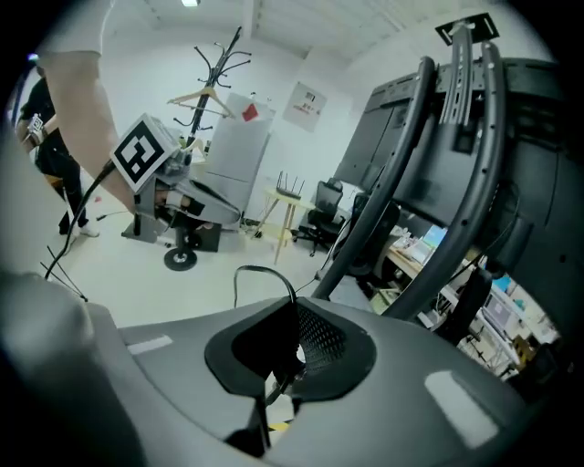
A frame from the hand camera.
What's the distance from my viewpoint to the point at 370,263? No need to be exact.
Its depth is about 95 cm.
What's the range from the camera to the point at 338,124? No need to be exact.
Maybe 170 cm.
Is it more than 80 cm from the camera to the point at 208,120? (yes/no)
yes
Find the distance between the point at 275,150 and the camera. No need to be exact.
Close to 168 cm.
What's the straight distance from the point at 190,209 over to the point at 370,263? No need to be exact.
Roughly 111 cm.
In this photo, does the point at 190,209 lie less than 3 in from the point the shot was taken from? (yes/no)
no
